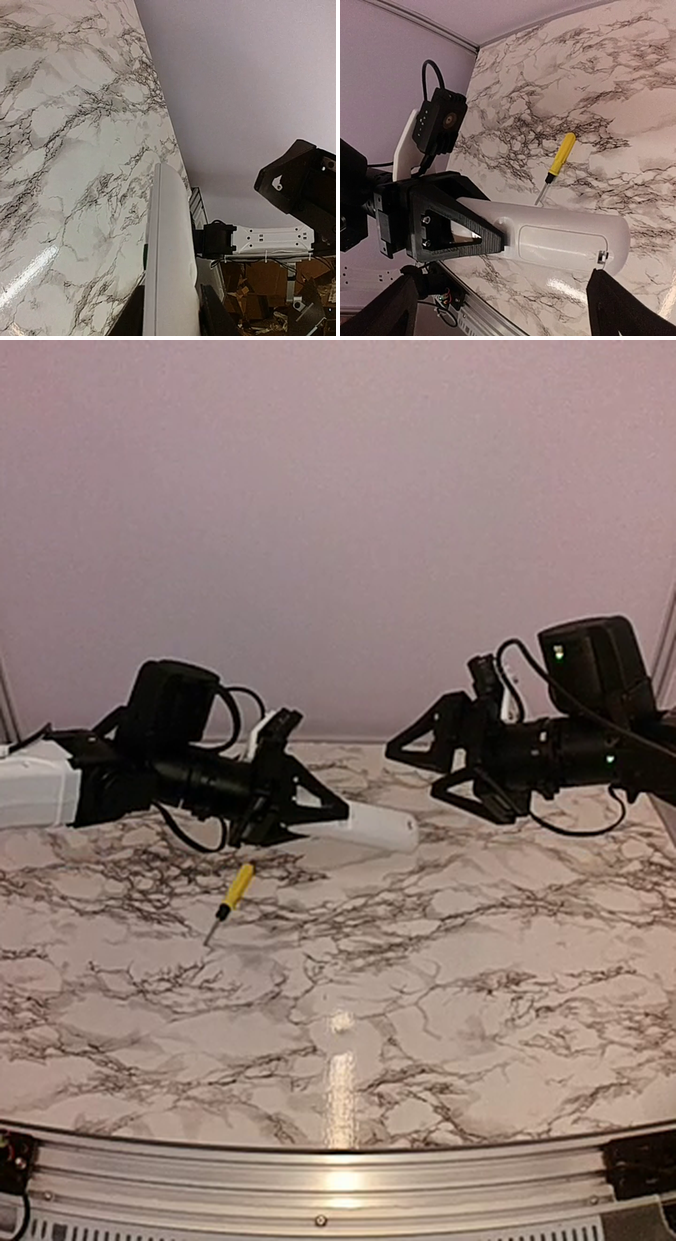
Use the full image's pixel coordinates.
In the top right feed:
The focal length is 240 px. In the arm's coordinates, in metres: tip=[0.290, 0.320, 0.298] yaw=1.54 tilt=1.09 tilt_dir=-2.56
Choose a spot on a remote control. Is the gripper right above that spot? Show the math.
Remote control: pixel (559, 238)
Going straight down, the gripper lands at: (585, 270)
Gap right in the image ≈ -0.012 m
Gap up in the image ≈ 0.023 m
Image right, in the arm's axes = (cos(yaw), sin(yaw)) = (cos(1.54), sin(1.54)) = (0.031, 1.000)
Image up, in the arm's axes = (-sin(yaw), cos(yaw)) = (-1.000, 0.031)
Move = gap right * image right + gap up * image up = -0.012 * (0.031, 1.000) + 0.023 * (-1.000, 0.031) = (-0.023, -0.011) m
New position = tip + move = (0.290, 0.320) + (-0.023, -0.011) = (0.267, 0.309) m
Distance to move = sqrt((-0.023)^2 + (-0.011)^2) = 0.025 m
Lined up (within 0.02 m)? 0.025 >= 0.02, so no
